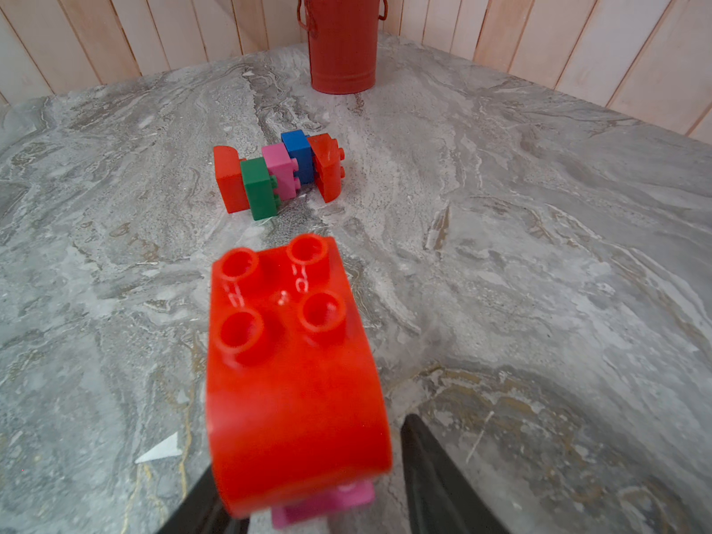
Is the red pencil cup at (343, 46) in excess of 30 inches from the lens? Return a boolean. False
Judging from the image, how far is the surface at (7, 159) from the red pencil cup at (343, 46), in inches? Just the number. 15.6
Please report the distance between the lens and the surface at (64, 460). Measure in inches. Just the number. 4.9
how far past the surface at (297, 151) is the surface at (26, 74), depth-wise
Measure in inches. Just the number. 6.5
